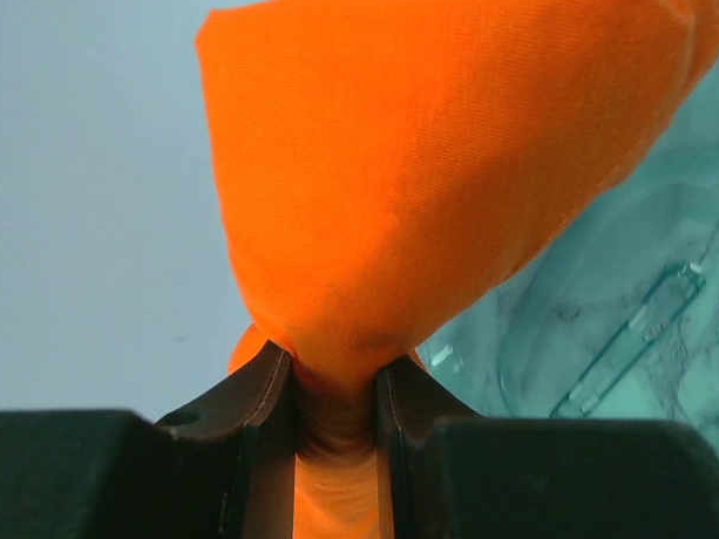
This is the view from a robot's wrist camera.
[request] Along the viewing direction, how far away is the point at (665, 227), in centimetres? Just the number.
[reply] 17.5
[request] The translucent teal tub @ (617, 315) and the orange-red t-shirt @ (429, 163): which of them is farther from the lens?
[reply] translucent teal tub
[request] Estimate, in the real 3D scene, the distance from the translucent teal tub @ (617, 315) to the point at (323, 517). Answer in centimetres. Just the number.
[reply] 15.4
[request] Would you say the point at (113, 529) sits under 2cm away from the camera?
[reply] no
